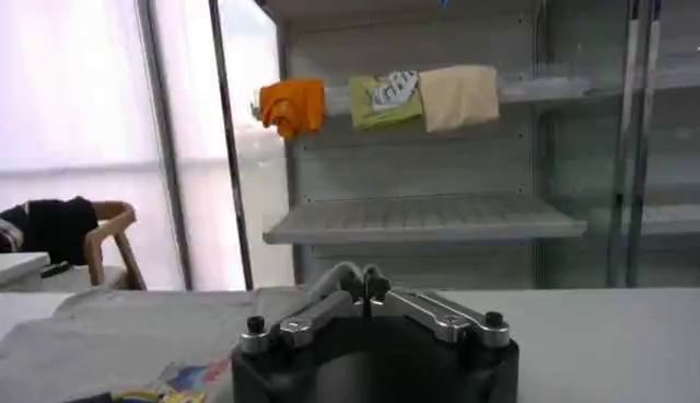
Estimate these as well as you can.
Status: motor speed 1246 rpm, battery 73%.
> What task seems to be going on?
A robot gripper seems to be handling or sorting folded cloths or clothes.
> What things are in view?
A gripper, orange, green and beige cloths, grey shelves, a wooden chair with dark fabric, a white table and a greyish cloth on it.
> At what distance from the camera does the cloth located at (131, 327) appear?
45 centimeters
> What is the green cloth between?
The orange and beige cloths.
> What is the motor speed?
1246 rpm
